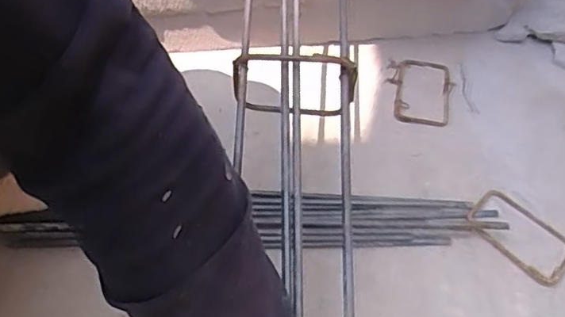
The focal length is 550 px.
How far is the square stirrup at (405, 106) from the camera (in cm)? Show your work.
Edge pixels: (417, 60), (417, 124)
Actual size: about 8.0 cm
Size in the image = 124 - 60 = 64 px
Distance = focal length * actual size / size in the image = 550 * 8.0 / 64 = 68.8 cm
